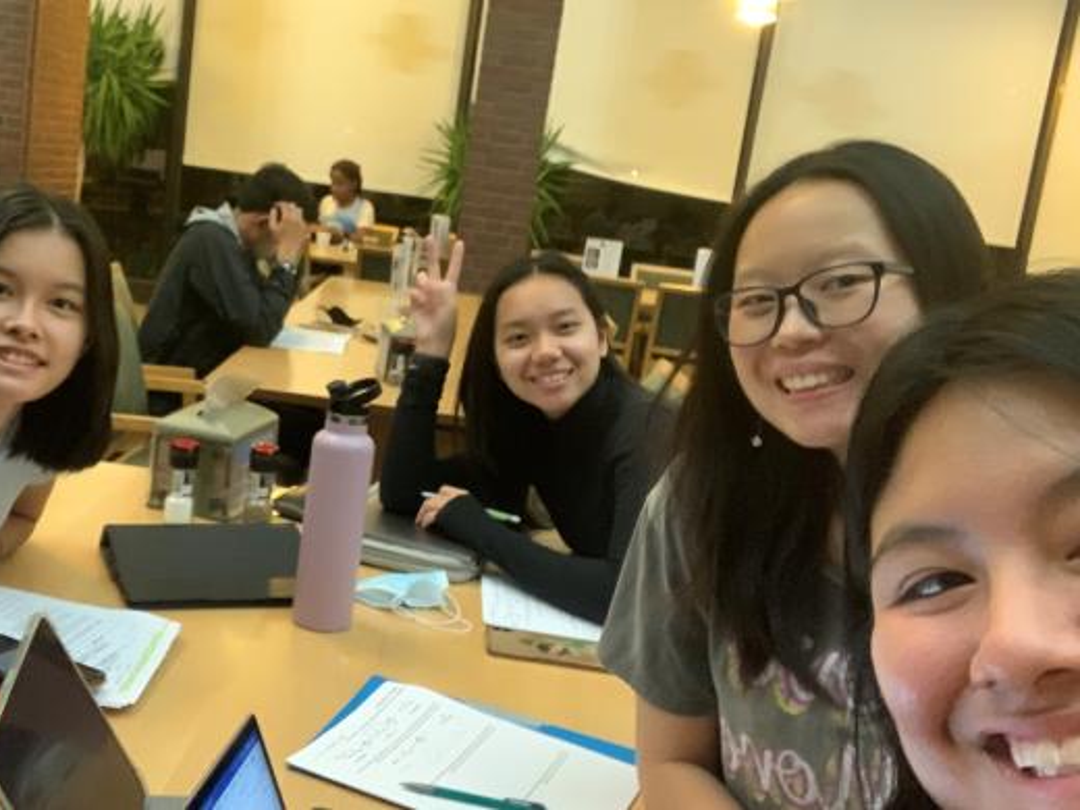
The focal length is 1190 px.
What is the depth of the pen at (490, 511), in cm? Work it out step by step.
Edges: (422, 503), (521, 517)
True span parallel to the image plane ≈ 19.1 cm
Apparent span = √((521 - 422)² + (517 - 503)²) = 100 px
Depth = focal length · true span / apparent span = 1190 · 19.1 / 100 = 227.3 cm
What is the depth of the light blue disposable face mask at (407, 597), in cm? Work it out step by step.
Edges: (355, 591), (459, 605)
True span parallel to the image plane ≈ 16.2 cm
Apparent span = √((459 - 355)² + (605 - 591)²) = 105 px
Depth = focal length · true span / apparent span = 1190 · 16.2 / 105 = 183.6 cm
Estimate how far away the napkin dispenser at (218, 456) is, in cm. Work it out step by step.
Edges: (227, 374), (227, 521)
True span parallel to the image plane ≈ 26.1 cm
Apparent span = 521 - 374 = 147 px
Depth = focal length · true span / apparent span = 1190 · 26.1 / 147 = 211.3 cm
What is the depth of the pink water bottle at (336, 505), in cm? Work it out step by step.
Edges: (355, 379), (320, 633)
True span parallel to the image plane ≈ 35.4 cm
Apparent span = √((355 - 320)² + (633 - 379)²) = 256 px
Depth = focal length · true span / apparent span = 1190 · 35.4 / 256 = 164.6 cm
